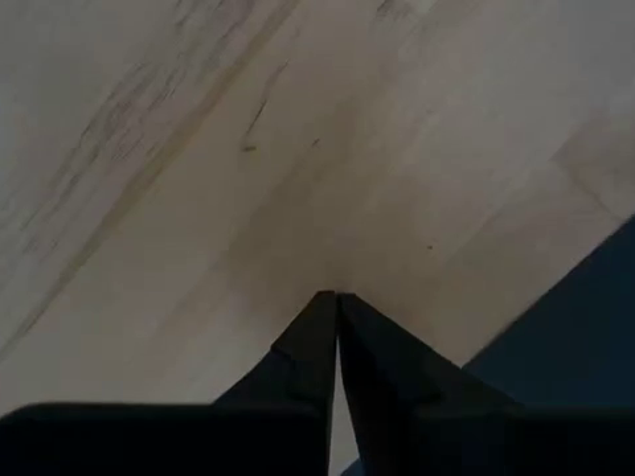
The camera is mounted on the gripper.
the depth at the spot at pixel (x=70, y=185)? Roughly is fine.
Approx. 10 centimetres
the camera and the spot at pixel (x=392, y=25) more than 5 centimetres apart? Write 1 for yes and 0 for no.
1
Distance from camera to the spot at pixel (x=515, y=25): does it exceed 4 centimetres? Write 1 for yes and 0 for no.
1
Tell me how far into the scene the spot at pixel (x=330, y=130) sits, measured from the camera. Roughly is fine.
Approx. 10 centimetres
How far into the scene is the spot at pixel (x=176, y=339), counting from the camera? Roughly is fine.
Approx. 11 centimetres
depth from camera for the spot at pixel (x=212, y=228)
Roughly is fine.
Approx. 10 centimetres
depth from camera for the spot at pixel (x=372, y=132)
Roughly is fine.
Approx. 10 centimetres
